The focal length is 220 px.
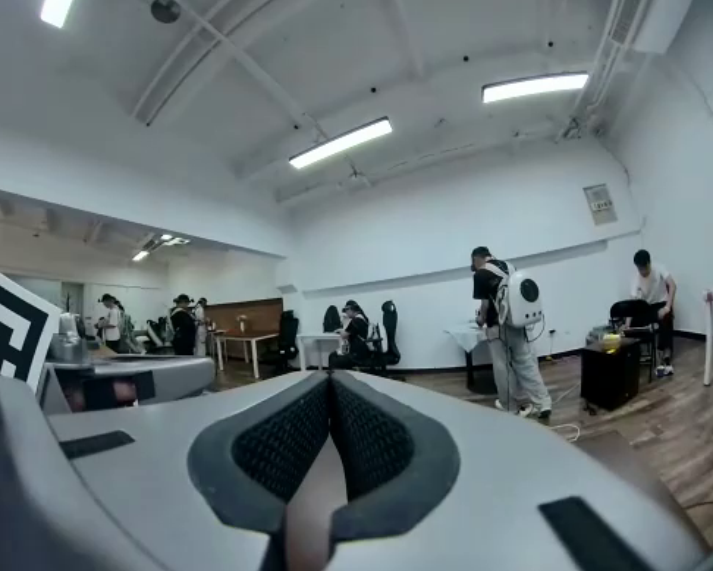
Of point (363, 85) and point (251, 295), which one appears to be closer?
point (363, 85)

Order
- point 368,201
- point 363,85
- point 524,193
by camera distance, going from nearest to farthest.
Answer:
point 363,85
point 524,193
point 368,201

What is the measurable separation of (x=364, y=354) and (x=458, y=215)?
96.50 inches

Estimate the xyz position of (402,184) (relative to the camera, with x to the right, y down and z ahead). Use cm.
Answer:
(79.6, -166.4, 345.9)

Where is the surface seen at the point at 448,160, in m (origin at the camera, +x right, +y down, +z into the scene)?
(1.517, -1.956, 3.157)

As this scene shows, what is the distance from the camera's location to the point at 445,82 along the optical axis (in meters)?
1.982

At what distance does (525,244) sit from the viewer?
2.812 meters

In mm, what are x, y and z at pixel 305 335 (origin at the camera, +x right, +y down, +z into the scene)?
(-851, 863, 3706)

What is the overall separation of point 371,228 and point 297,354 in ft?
8.645

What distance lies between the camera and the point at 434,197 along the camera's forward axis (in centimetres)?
327.8

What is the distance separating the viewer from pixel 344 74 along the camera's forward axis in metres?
1.828

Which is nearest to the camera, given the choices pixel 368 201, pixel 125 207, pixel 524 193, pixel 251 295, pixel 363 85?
pixel 125 207

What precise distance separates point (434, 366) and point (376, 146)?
11.555ft

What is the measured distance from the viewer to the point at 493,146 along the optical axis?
2.865m

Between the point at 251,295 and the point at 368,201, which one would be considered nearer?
the point at 368,201

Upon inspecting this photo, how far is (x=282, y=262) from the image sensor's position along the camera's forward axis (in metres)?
4.197

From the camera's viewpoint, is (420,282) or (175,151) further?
(420,282)

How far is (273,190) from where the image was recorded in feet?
12.542

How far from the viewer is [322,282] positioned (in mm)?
4067

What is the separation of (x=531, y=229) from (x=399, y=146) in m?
2.340

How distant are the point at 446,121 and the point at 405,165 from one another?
913 mm

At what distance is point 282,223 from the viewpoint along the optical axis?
4044 mm

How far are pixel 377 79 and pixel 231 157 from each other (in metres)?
2.472
